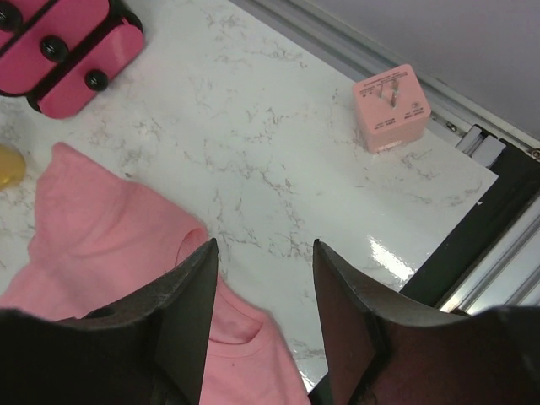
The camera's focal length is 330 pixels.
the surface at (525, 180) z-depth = 34.9 centimeters
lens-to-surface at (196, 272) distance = 10.6 centimeters
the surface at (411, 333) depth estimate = 4.8 centimeters
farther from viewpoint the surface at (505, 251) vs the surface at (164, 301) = The surface at (505, 251)
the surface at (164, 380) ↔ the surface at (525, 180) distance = 41.1 centimeters
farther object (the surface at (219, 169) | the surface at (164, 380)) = The surface at (219, 169)
